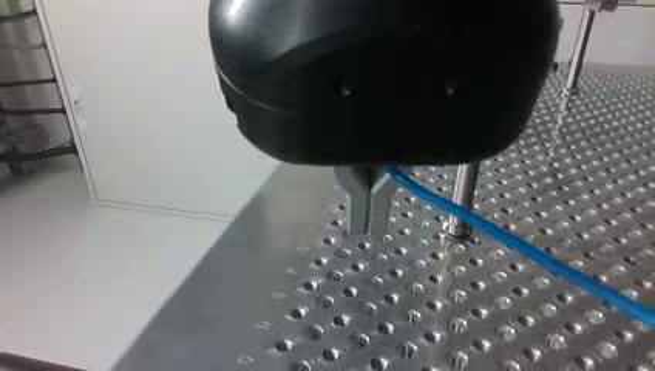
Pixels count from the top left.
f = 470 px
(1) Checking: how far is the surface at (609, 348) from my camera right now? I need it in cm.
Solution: The range from the camera to the surface at (609, 348) is 19.7 cm.
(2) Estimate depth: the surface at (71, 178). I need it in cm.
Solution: From the lens, the surface at (71, 178) is about 178.1 cm away.
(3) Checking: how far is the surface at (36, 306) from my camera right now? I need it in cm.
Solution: Looking through the camera, the surface at (36, 306) is about 119.0 cm away.
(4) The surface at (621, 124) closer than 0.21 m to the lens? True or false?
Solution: False
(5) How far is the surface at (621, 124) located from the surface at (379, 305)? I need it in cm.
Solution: The actual distance between the surface at (621, 124) and the surface at (379, 305) is close to 34.7 cm.
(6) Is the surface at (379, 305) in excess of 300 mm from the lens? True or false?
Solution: False
